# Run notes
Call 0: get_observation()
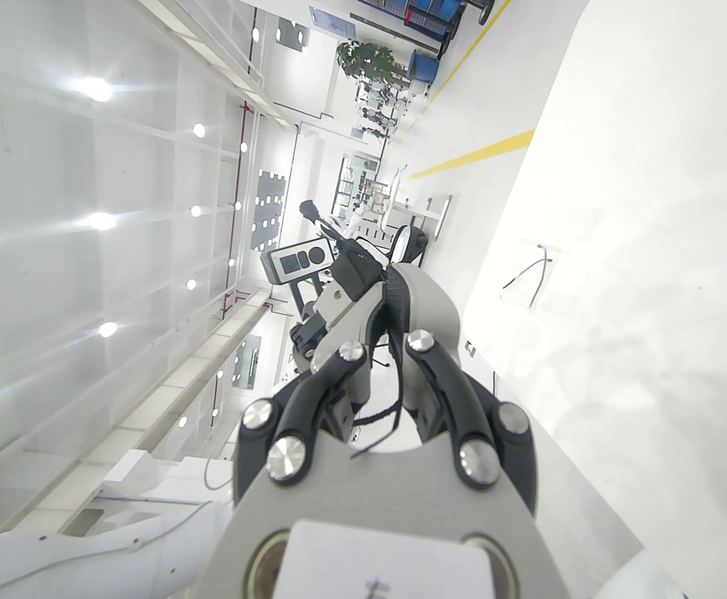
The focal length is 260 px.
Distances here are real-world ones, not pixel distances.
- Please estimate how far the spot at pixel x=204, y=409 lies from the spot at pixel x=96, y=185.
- 5.39 meters
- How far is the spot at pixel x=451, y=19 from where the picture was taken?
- 4.17 meters
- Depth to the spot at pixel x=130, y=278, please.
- 4.34 meters
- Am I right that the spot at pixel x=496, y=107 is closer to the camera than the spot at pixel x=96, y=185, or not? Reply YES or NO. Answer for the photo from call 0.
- YES
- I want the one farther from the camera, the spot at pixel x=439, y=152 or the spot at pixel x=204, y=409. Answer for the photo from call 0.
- the spot at pixel x=204, y=409
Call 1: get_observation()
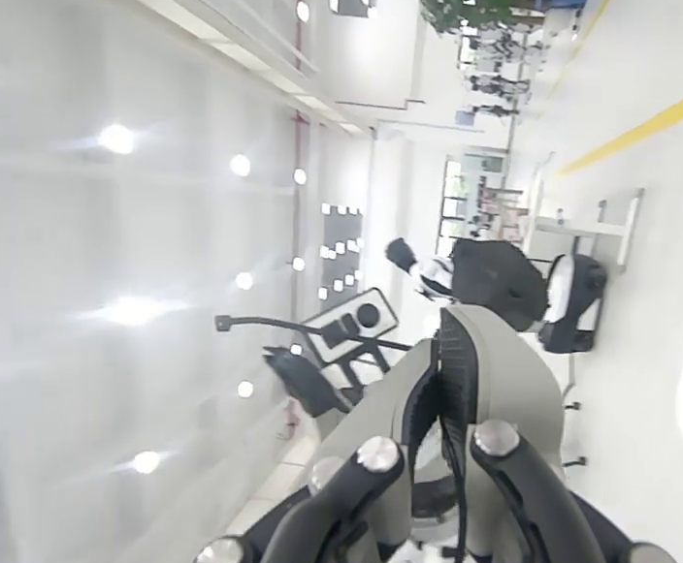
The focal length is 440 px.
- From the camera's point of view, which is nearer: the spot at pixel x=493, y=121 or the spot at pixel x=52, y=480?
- the spot at pixel x=52, y=480
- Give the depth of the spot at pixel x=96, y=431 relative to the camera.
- 5.02 meters
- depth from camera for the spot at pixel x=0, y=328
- 4.48 meters
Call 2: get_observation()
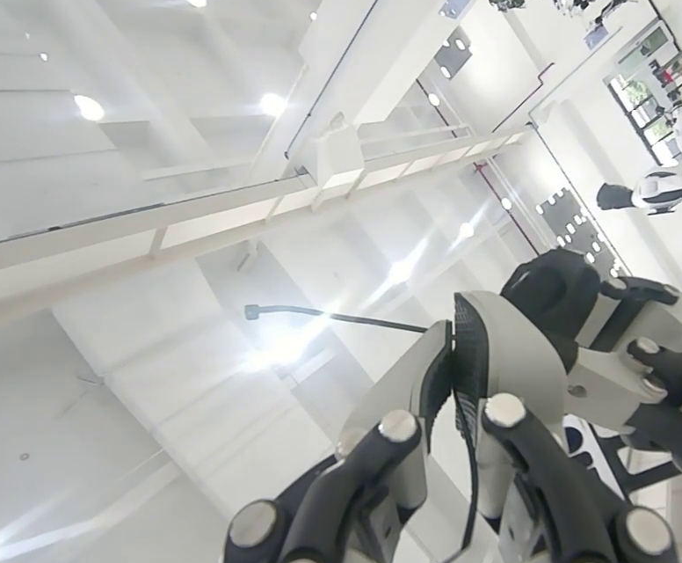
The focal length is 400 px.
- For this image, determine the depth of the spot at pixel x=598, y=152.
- 7.48 meters
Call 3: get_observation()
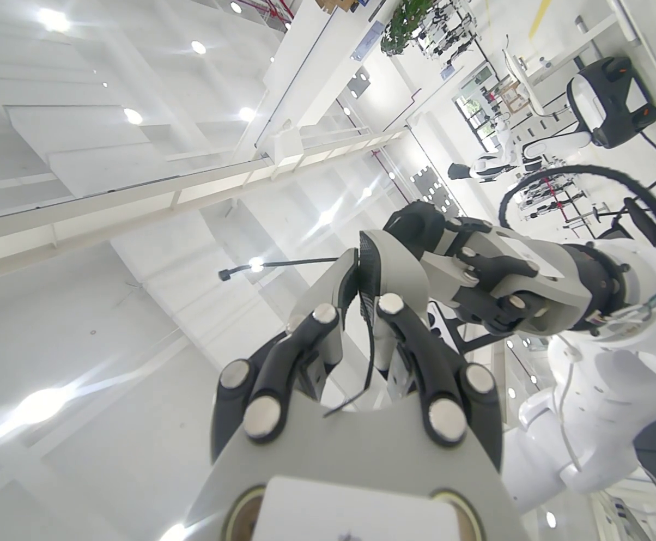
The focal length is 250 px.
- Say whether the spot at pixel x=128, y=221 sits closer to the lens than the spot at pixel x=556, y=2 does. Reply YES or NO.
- NO
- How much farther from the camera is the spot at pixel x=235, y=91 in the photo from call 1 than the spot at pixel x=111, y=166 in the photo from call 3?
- 2.46 meters
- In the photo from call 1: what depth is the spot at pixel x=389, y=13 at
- 7.88 meters
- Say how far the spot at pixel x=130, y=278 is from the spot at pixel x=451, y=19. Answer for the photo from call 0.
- 6.95 meters
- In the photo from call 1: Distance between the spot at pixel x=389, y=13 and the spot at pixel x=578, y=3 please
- 3.73 meters
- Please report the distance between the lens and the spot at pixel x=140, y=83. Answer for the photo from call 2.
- 6.49 meters
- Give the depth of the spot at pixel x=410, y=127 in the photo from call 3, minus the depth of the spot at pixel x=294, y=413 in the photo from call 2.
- 1.77 meters
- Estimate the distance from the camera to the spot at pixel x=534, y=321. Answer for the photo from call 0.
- 0.34 meters
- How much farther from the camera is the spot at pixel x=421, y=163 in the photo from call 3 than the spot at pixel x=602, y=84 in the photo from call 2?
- 1.23 meters
